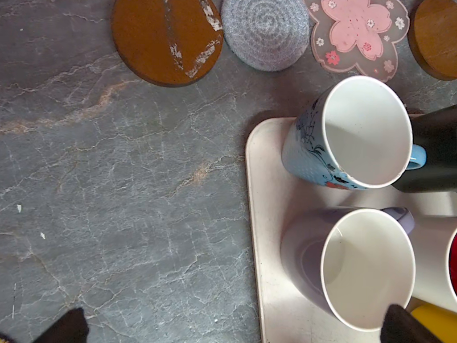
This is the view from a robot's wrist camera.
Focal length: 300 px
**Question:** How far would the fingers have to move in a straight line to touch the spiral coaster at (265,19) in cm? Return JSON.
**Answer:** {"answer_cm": 30.8}

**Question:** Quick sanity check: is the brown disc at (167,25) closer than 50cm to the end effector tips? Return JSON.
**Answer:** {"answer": true}

